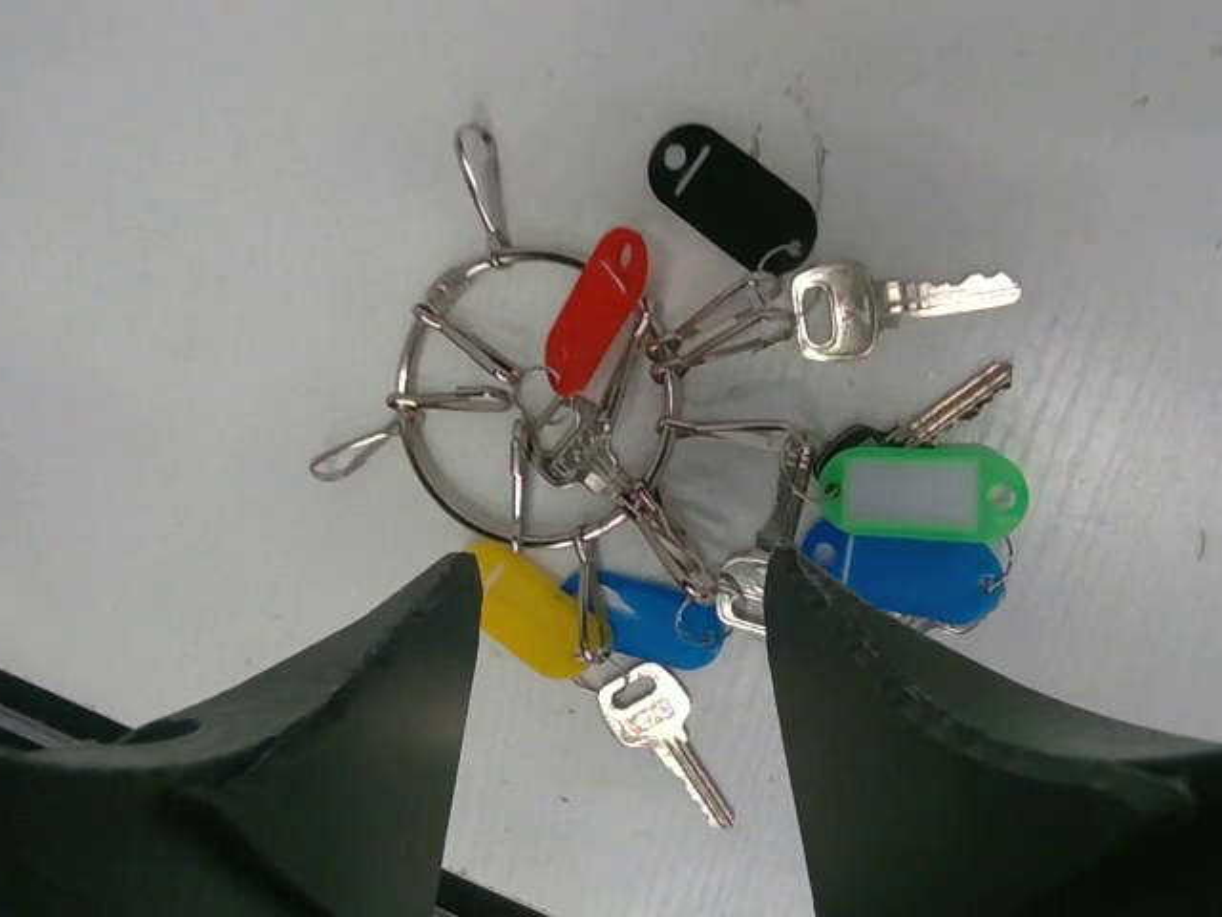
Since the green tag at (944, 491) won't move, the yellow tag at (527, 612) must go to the right in the image to meet it.
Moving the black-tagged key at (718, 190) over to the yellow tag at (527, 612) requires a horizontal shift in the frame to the left.
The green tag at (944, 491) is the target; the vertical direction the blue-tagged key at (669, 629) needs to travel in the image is up.
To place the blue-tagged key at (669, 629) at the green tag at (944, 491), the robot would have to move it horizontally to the right in the image.
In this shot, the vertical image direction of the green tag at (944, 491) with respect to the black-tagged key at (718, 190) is down.
